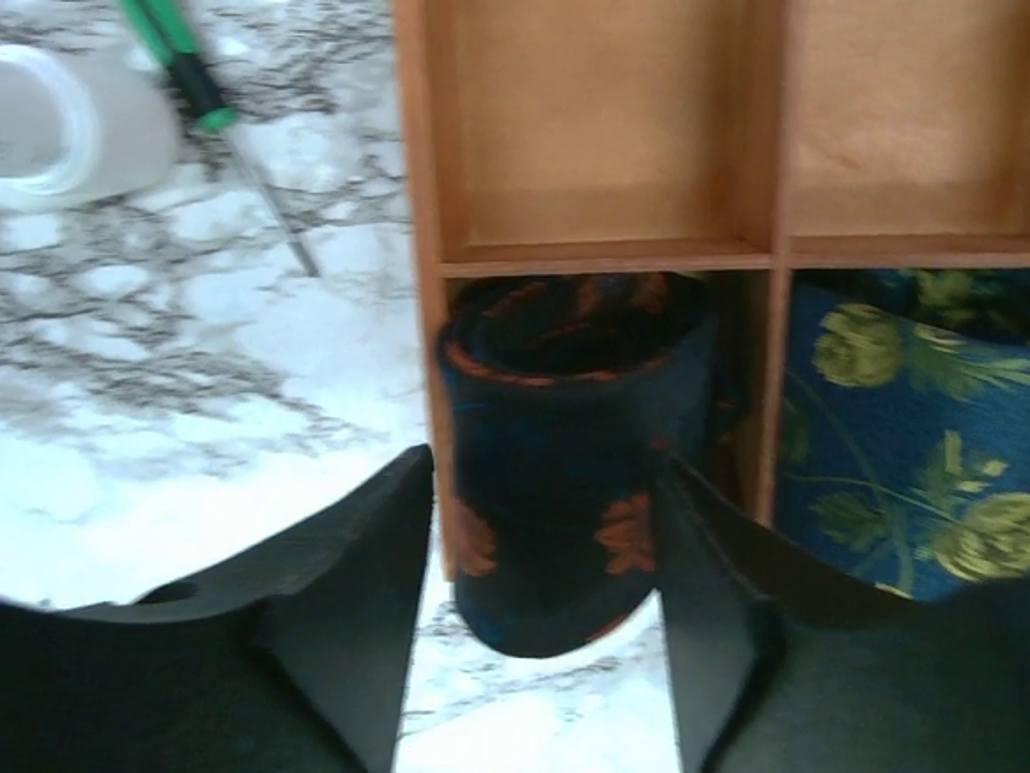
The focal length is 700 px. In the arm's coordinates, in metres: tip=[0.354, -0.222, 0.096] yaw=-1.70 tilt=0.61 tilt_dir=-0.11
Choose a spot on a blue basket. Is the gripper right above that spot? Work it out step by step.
Blue basket: at (958, 407)
Spot straight below the gripper: (540, 464)
Error right in the image ≈ 0.082 m
Error up in the image ≈ 0.016 m
Image right, in the arm's axes = (cos(yaw), sin(yaw)) = (cos(-1.70), sin(-1.70)) = (-0.129, -0.992)
Image up, in the arm's axes = (-sin(yaw), cos(yaw)) = (0.992, -0.129)
Move = error right × image right + error up × image up = 0.082 × (-0.129, -0.992) + 0.016 × (0.992, -0.129) = (0.005, -0.083) m
Target = tip + move = (0.354, -0.222) + (0.005, -0.083) = (0.359, -0.305) m
Distance to move = √(0.005² + (-0.083)²) = 0.083 m
Lined up (within 0.02 m)? 0.083 ≥ 0.02, so no
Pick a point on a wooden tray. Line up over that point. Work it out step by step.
Wooden tray: at (761, 112)
Spot straight below the gripper: (540, 464)
Error right in the image ≈ 0.054 m
Error up in the image ≈ 0.076 m
Image right, in the arm's axes = (cos(yaw), sin(yaw)) = (cos(-1.70), sin(-1.70)) = (-0.129, -0.992)
Image up, in the arm's axes = (-sin(yaw), cos(yaw)) = (0.992, -0.129)
Move = error right × image right + error up × image up = 0.054 × (-0.129, -0.992) + 0.076 × (0.992, -0.129) = (0.068, -0.063) m
Target = tip + move = (0.354, -0.222) + (0.068, -0.063) = (0.422, -0.285) m
Distance to move = √(0.068² + (-0.063)²) = 0.093 m
Lined up before the move (within 0.02 m)? 0.093 ≥ 0.02, so no
